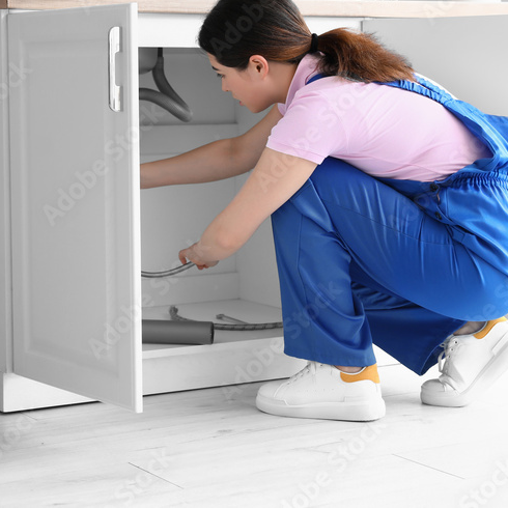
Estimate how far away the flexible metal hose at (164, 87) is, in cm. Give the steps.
Opposite edges: (148, 48), (182, 122)
Actual size ≈ 18.1 cm
Size in the image = √((182 − 148)² + (122 − 48)²) = 81 px
Focal length ≈ 1070 px
Distance = focal length × actual size / size in the image = 1070 × 18.1 / 81 = 239.1 cm
